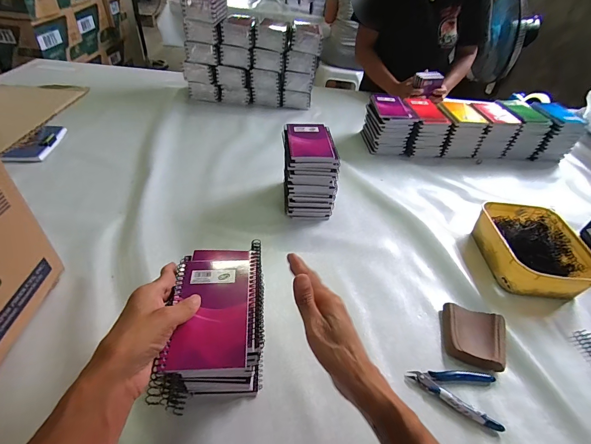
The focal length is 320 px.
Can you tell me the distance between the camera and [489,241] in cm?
61.6

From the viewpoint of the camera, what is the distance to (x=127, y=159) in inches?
29.99

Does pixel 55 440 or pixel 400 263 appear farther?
pixel 400 263

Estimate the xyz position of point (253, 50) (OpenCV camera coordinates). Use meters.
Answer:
(-0.129, -0.527, 0.970)

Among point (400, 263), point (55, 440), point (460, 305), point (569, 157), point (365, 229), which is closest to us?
point (55, 440)

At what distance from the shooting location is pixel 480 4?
3.657ft

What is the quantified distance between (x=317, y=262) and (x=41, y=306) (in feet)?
1.41

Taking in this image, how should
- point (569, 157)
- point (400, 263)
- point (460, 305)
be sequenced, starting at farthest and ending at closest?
point (569, 157), point (400, 263), point (460, 305)

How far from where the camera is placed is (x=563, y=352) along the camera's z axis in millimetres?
485

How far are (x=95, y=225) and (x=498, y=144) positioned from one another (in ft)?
3.46

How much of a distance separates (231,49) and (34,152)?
597 millimetres

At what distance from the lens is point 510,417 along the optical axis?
1.357 feet

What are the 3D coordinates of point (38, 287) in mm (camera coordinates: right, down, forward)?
(-374, 95, 460)

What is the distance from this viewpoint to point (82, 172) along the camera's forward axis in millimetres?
710

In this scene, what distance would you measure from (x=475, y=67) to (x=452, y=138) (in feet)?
5.50

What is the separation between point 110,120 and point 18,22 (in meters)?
1.67

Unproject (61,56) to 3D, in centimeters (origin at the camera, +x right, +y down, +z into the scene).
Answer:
(-156.6, -110.6, 211.2)

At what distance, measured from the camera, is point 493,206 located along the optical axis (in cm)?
67.6

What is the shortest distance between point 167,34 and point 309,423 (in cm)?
278.6

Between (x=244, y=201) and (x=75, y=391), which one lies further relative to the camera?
(x=244, y=201)

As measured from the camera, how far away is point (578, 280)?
0.52 metres

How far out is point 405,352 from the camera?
465mm
